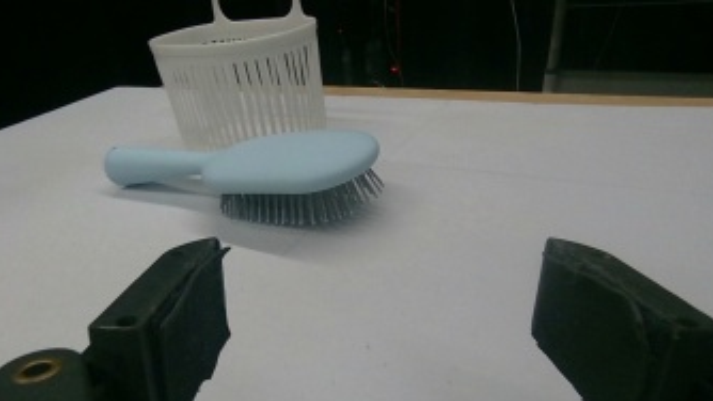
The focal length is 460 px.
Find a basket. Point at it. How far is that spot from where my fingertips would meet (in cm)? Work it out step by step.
Where the fingertips would meet: at (379, 291), depth ≈ 11.2 cm
Basket: at (238, 67), depth ≈ 31.3 cm
Forward = object depth - fingertip depth = 31.3 - 11.2 = 20.1 cm
Right of the fingertips ≈ -7.9 cm
Down from the fingertips ≈ -13.7 cm
Total distance = √(forward² + right² + down²) = √(20.1² + (-7.9)² + (-13.7)²) = 25.6 cm
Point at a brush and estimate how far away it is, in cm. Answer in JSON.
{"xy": [295, 178], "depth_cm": 24.7}
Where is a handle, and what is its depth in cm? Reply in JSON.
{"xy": [137, 165], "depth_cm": 33.8}
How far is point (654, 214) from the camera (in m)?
0.25
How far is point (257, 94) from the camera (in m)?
0.33
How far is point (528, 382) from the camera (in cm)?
16.9
